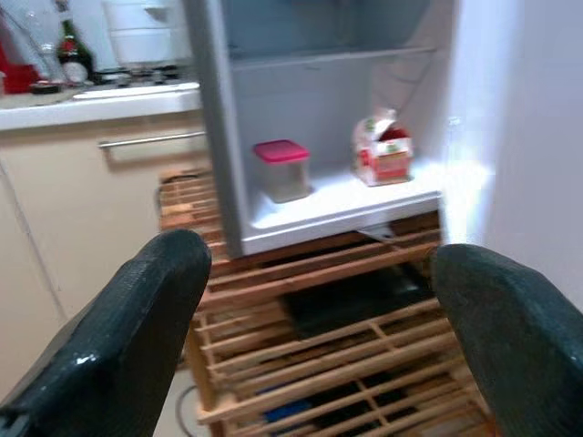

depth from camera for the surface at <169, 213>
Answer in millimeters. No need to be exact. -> 587 mm
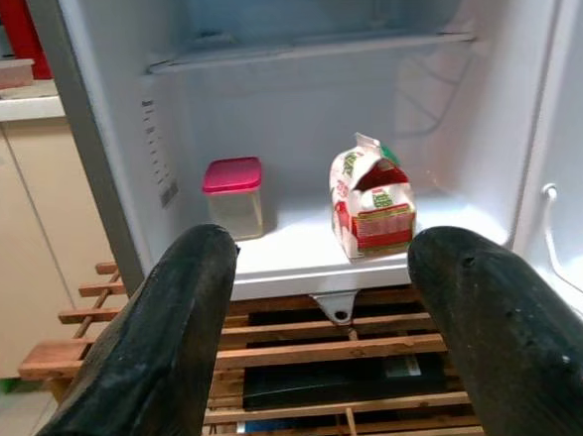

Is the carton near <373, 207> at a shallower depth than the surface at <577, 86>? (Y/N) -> N
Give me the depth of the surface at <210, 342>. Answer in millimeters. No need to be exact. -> 73 mm
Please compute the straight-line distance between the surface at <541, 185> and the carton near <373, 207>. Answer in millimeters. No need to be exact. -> 133 mm
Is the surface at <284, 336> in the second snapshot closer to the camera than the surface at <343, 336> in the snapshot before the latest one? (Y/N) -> Y
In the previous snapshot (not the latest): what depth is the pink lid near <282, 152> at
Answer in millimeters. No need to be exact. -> 499 mm
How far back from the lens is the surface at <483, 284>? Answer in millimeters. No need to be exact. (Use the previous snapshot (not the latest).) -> 78 mm
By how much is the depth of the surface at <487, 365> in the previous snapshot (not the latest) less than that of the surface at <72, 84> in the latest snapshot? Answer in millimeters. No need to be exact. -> 225 mm
